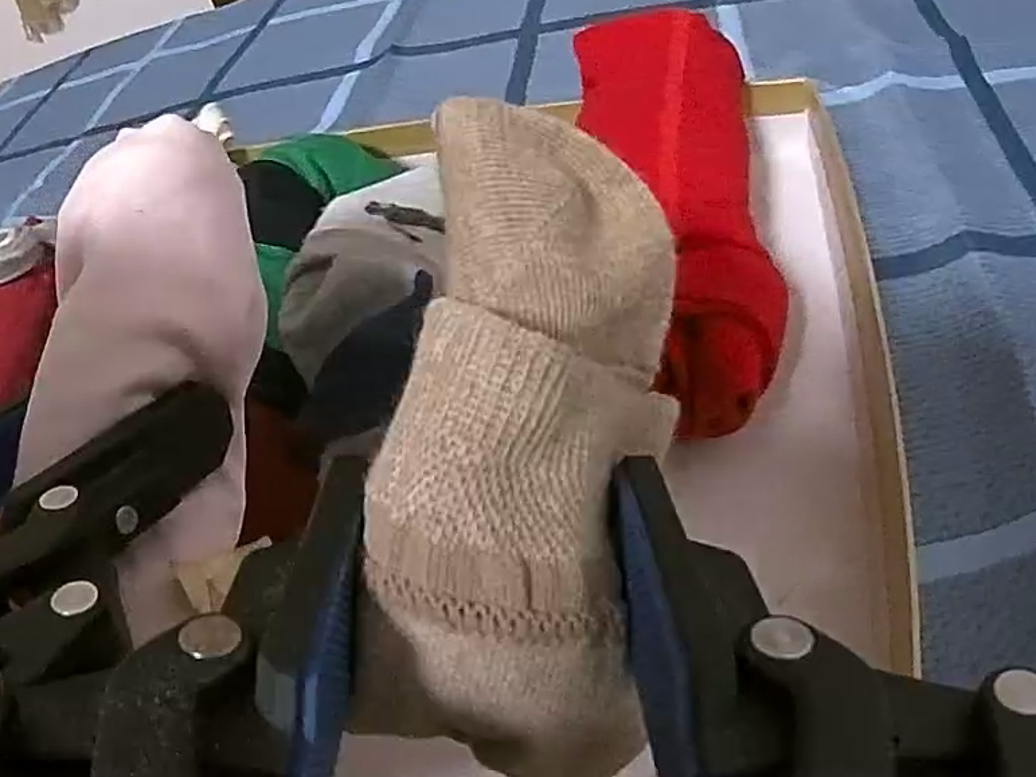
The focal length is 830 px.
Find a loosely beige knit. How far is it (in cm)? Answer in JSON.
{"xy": [488, 623], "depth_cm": 8.2}
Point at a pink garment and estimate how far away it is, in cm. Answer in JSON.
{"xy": [159, 277], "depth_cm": 15.8}
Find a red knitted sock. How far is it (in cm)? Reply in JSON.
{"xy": [660, 77], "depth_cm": 23.1}
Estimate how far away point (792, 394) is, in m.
0.196
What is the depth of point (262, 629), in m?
0.077
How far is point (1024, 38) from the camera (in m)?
0.282
